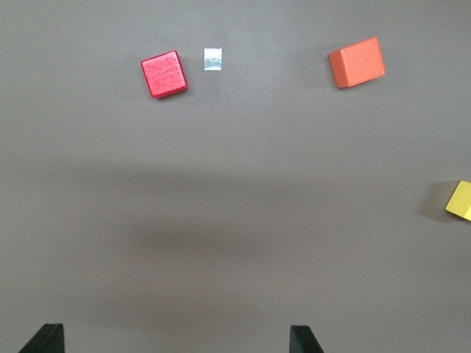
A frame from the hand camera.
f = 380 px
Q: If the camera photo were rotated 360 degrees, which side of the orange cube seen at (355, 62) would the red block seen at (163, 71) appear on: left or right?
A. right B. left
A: B
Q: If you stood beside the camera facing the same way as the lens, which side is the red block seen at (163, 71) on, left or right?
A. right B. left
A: B
